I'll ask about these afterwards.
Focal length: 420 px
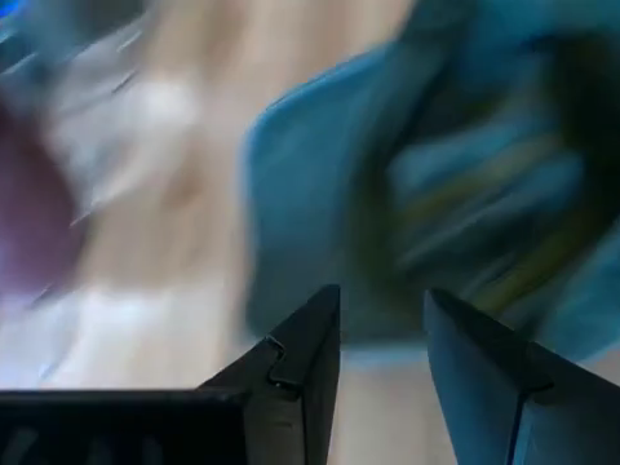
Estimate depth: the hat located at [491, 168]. about 21.2 cm
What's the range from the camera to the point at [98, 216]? about 40.8 cm
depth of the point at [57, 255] about 40.7 cm
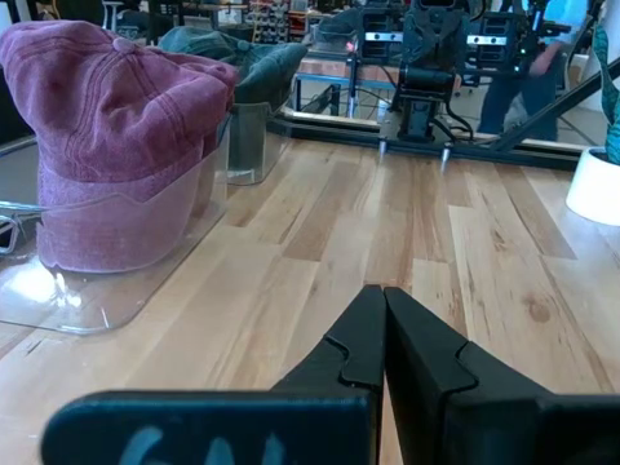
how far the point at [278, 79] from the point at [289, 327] about 45.1 cm
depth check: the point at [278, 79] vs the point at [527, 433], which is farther the point at [278, 79]
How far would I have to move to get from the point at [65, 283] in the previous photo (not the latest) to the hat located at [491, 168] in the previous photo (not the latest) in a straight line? about 37.8 cm
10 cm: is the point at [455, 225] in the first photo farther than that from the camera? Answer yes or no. yes
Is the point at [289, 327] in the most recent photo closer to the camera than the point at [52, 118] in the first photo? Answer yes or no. yes
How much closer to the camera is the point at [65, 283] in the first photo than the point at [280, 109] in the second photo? 27.4 cm
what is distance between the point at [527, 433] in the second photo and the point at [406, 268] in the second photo about 37.9 cm
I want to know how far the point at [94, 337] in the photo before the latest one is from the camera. about 35.7 cm
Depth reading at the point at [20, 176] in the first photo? about 36.6 cm
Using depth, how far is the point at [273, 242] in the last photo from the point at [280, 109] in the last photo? about 30.7 cm
